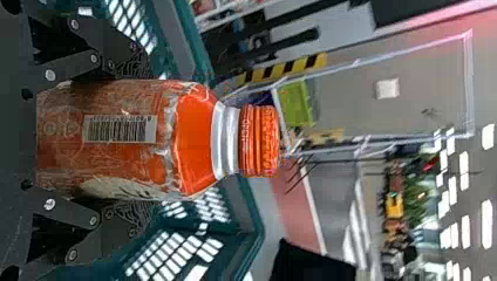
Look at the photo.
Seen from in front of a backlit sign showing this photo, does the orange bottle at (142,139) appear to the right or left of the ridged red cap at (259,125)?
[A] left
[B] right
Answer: [A] left
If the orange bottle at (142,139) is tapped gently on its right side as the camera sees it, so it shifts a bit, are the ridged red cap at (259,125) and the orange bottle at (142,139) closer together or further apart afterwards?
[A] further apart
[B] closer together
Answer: [A] further apart
